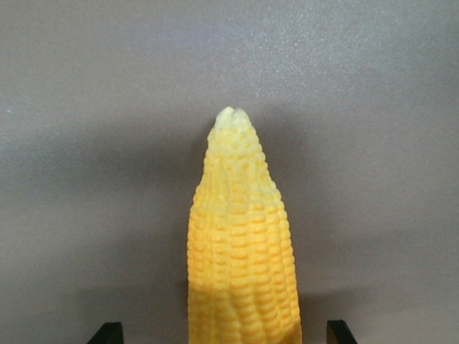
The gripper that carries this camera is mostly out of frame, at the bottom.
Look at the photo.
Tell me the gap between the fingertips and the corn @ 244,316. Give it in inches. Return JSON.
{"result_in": 1.5}
